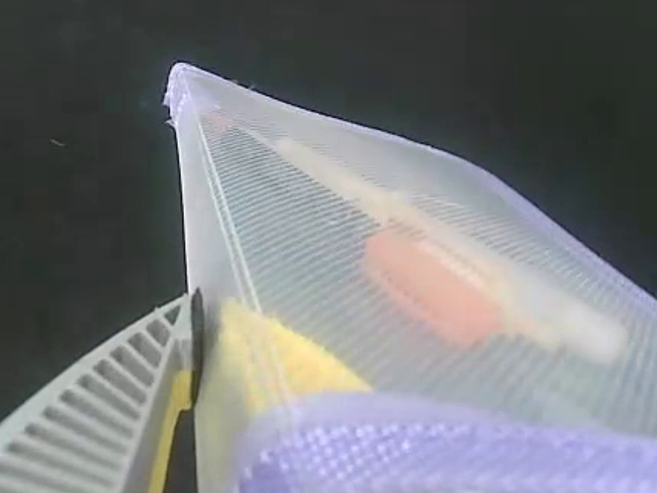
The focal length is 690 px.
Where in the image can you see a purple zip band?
(464, 449)

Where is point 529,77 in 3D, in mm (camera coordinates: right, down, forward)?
(90, -76, 316)

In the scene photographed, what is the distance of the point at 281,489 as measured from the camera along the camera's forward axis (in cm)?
8.8

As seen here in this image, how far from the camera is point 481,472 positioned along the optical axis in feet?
0.326

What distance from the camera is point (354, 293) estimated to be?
0.613ft

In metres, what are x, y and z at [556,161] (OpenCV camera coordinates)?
(0.102, -0.038, 0.319)

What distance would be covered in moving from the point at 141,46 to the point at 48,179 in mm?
67

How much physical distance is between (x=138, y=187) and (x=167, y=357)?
0.594ft

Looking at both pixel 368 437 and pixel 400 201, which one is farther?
pixel 400 201

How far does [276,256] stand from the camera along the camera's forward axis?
0.185 metres

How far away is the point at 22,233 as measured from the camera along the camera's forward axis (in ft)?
0.891

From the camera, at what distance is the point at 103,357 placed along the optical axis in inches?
4.34

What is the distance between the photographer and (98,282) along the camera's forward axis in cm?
27.8

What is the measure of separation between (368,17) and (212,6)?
0.223 feet

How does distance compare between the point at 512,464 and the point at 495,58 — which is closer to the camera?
the point at 512,464

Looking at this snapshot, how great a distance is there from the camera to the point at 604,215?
0.324 m

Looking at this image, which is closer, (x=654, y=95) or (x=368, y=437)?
(x=368, y=437)

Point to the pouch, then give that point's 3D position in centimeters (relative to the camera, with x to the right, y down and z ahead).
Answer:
[417,273], at (2.6, 0.8, 20.9)

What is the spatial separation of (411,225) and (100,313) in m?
0.133
